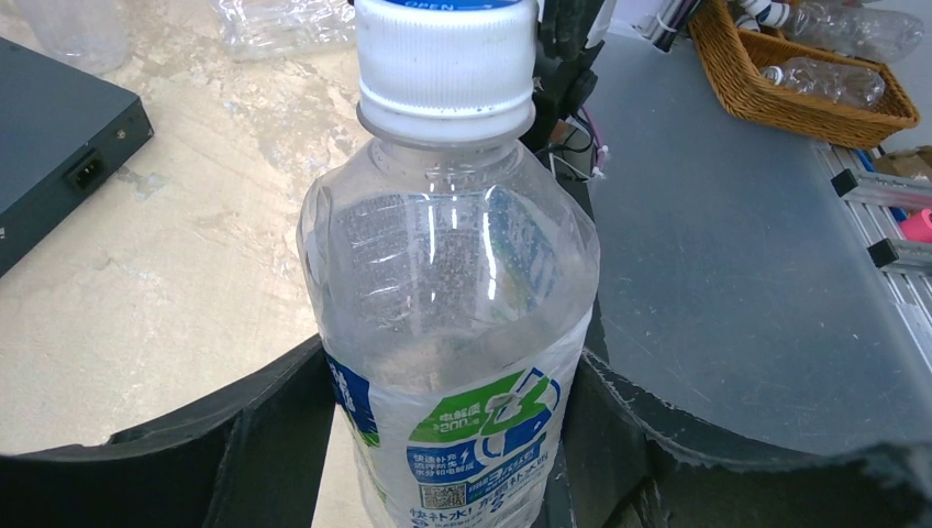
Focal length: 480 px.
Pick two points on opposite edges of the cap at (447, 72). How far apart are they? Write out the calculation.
Physical size ≈ 2.8 cm
Opposite edges: (361, 72), (532, 72)
Apparent size = 532 − 361 = 171 px
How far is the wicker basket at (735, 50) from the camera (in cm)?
66.6
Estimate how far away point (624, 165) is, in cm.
55.7
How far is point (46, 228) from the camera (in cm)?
34.6
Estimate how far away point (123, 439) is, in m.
0.07
